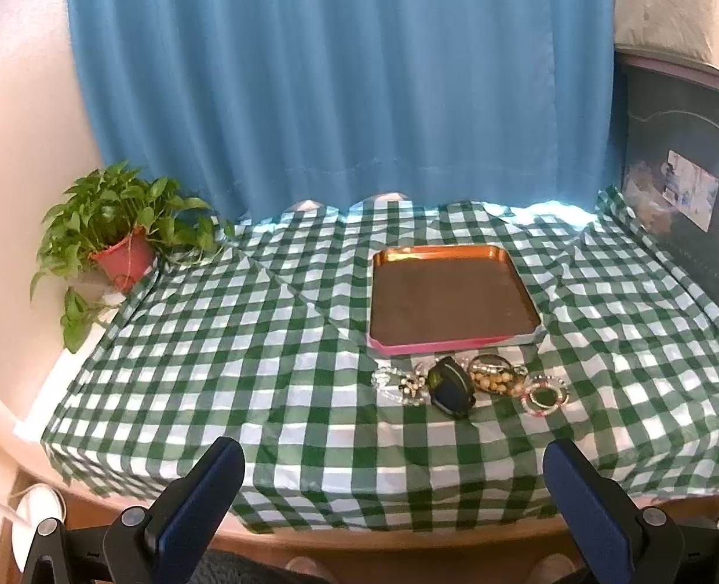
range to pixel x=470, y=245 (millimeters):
649
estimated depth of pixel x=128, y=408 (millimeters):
463
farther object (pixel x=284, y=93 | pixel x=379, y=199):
pixel x=379, y=199
